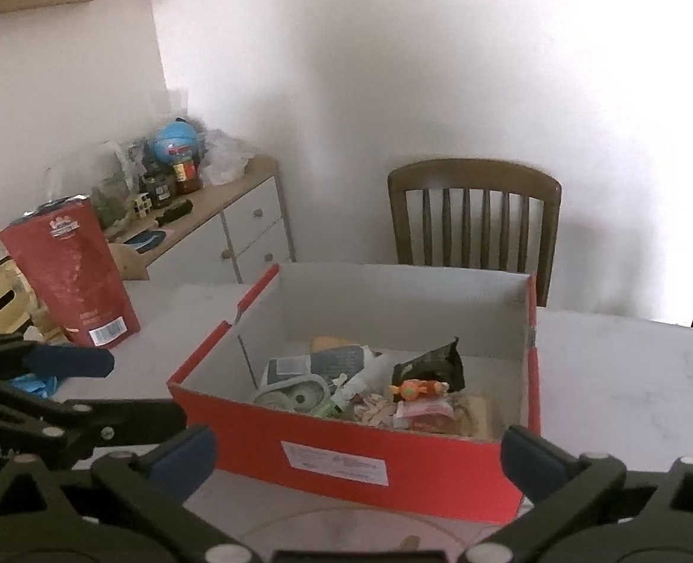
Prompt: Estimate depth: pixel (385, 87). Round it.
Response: 108 cm

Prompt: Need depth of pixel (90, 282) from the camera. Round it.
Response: 55 cm

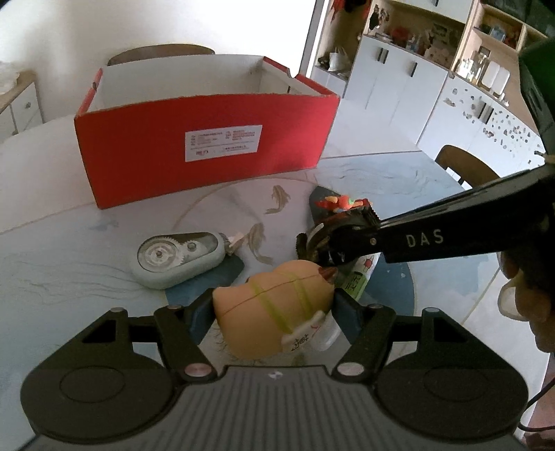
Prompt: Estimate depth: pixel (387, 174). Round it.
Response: 39 cm

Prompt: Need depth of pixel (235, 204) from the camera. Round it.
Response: 27 cm

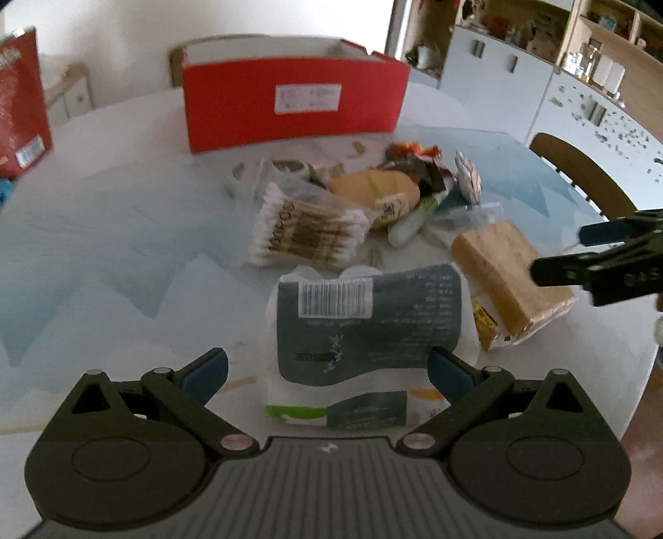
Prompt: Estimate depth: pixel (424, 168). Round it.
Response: 28 cm

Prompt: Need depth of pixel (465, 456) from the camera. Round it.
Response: 5 cm

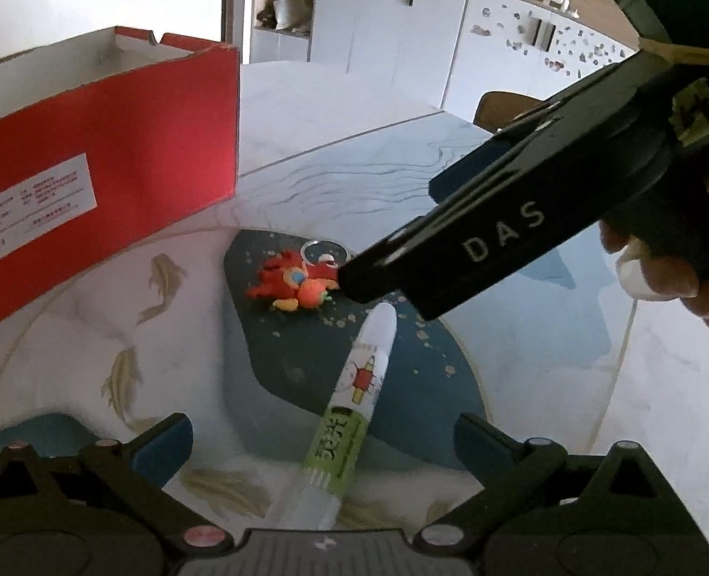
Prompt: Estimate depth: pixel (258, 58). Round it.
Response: 265 cm

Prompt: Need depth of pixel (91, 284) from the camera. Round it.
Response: 20 cm

